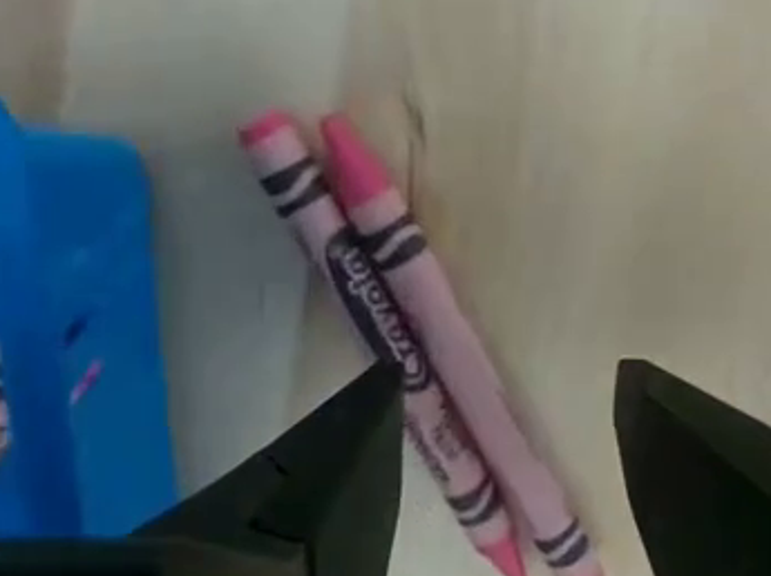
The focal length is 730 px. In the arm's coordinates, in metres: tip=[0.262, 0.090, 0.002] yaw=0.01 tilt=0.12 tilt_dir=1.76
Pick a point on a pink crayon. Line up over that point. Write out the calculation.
Pink crayon: pixel (396, 244)
Spot straight below the gripper: (514, 350)
Error right in the image ≈ -0.019 m
Error up in the image ≈ 0.020 m
Image right, in the arm's axes = (cos(yaw), sin(yaw)) = (cos(0.01), sin(0.01)) = (1.000, 0.010)
Image up, in the arm's axes = (-sin(yaw), cos(yaw)) = (-0.010, 1.000)
Move = error right * image right + error up * image up = -0.019 * (1.000, 0.010) + 0.020 * (-0.010, 1.000) = (-0.019, 0.020) m
Goal = tip + move = (0.262, 0.090) + (-0.019, 0.020) = (0.243, 0.110) m
Length of the move = sqrt((-0.019)^2 + 0.020^2) = 0.028 m
Lined up before the move (within 0.02 m)? 0.028 >= 0.02, so no
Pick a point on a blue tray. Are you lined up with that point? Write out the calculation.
Blue tray: pixel (48, 289)
Spot straight below the gripper: (514, 350)
Error right in the image ≈ -0.048 m
Error up in the image ≈ 0.025 m
Image right, in the arm's axes = (cos(yaw), sin(yaw)) = (cos(0.01), sin(0.01)) = (1.000, 0.010)
Image up, in the arm's axes = (-sin(yaw), cos(yaw)) = (-0.010, 1.000)
Move = error right * image right + error up * image up = -0.048 * (1.000, 0.010) + 0.025 * (-0.010, 1.000) = (-0.048, 0.025) m
Goal = tip + move = (0.262, 0.090) + (-0.048, 0.025) = (0.214, 0.115) m
Length of the move = sqrt((-0.048)^2 + 0.025^2) = 0.054 m
Lined up (within 0.02 m)? 0.054 >= 0.02, so no
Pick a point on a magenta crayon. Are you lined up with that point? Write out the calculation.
Magenta crayon: pixel (287, 170)
Spot straight below the gripper: (514, 350)
Error right in the image ≈ -0.036 m
Error up in the image ≈ 0.031 m
Image right, in the arm's axes = (cos(yaw), sin(yaw)) = (cos(0.01), sin(0.01)) = (1.000, 0.010)
Image up, in the arm's axes = (-sin(yaw), cos(yaw)) = (-0.010, 1.000)
Move = error right * image right + error up * image up = -0.036 * (1.000, 0.010) + 0.031 * (-0.010, 1.000) = (-0.036, 0.031) m
Goal = tip + move = (0.262, 0.090) + (-0.036, 0.031) = (0.226, 0.121) m
Length of the move = sqrt((-0.036)^2 + 0.031^2) = 0.048 m
Lined up (within 0.02 m)? 0.048 >= 0.02, so no
